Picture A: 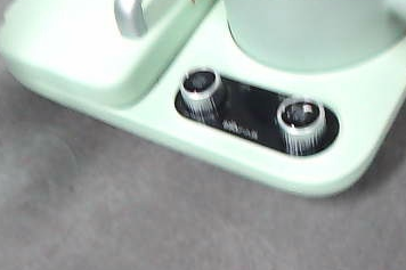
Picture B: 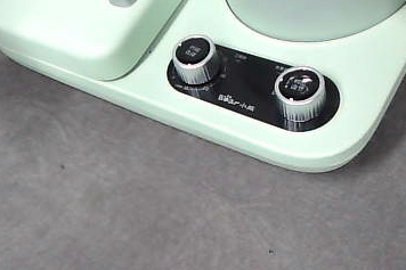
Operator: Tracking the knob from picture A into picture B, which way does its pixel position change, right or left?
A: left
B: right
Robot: A: left
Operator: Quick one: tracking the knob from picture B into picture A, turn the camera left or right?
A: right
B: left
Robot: A: right
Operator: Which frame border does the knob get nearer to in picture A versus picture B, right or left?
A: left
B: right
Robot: B: right
